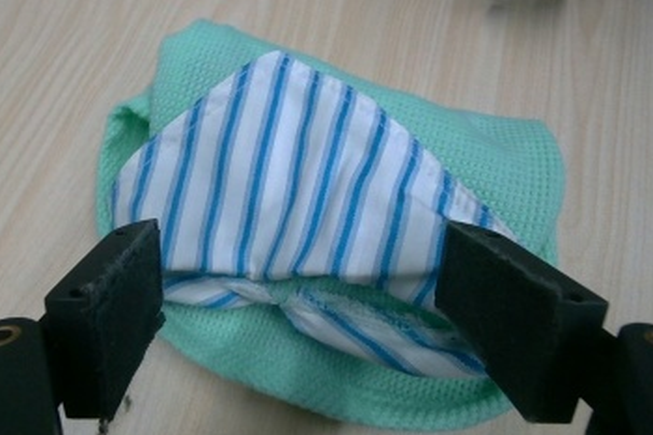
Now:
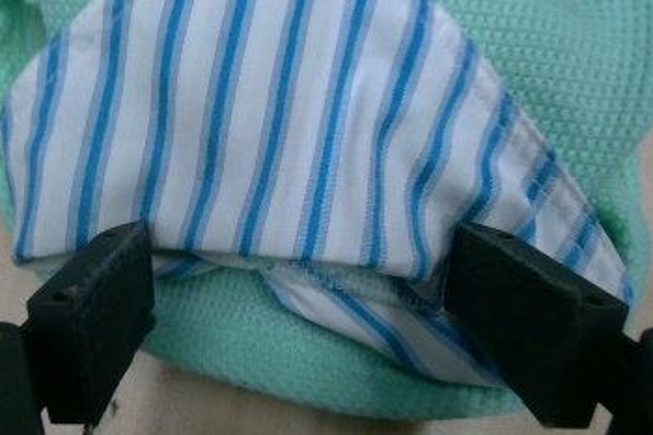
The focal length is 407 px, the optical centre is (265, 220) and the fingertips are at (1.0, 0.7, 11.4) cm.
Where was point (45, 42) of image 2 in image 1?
[147, 139]
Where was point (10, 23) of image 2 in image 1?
[125, 128]
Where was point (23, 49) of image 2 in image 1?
[129, 145]
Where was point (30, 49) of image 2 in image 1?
[135, 144]
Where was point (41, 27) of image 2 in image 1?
[146, 130]
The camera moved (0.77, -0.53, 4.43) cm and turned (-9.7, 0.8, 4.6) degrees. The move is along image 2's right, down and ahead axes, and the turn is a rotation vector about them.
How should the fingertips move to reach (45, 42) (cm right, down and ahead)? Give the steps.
In image 1: (147, 139)
Lens distortion: small
Without the rotation = (147, 139) rotated by (9.7, -0.8, -4.6) degrees = (126, 74)
Shift in x = 126 - 45 = 81 px
Pixels from centre = 126 - 265 = -139 px
Depth = (focal length · move right - pixels from centre · move ahead) / shift = (407 · 0.77 - (-139) · 4.43) / 81 = (313.39 - (-615.77)) / 81 = 929.16 / 81 = 11.5 cm
Right of the camera = (x - centre x) · depth / focal length = (45 - 265) · 11.5 / 407 = -6.2 cm
Down from the camera = (y - centre y) · depth / focal length = (42 - 220) · 11.5 / 407 = -5.0 cm
From the fingertips = (right, down, depth) - fingertips = (-6.2, -5.0, 11.5) - (1.0, 0.7, 11.4) = (-7.2, -5.7, 0.1) cm
Would the fingertips close on that exact spot? no
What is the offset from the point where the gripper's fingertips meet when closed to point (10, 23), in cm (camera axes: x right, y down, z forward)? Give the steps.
In image 1: (125, 128)
Lens distortion: small
Without the rotation = (125, 128) rotated by (9.7, -0.8, -4.6) degrees = (101, 64)
Shift in x = 101 - 10 = 91 px
Pixels from centre = 101 - 265 = -164 px
Depth = (focal length · move right - pixels from centre · move ahead) / shift = (407 · 0.77 - (-164) · 4.43) / 91 = (313.39 - (-726.52)) / 91 = 1039.91 / 91 = 11.4 cm
Right of the camera = (x - centre x) · depth / focal length = (10 - 265) · 11.4 / 407 = -7.1 cm
Down from the camera = (y - centre y) · depth / focal length = (23 - 220) · 11.4 / 407 = -5.5 cm
From the fingertips = (right, down, depth) - fingertips = (-7.1, -5.5, 11.4) - (1.0, 0.7, 11.4) = (-8.1, -6.2, 0.0) cm
Would the fingertips close on that exact spot? no
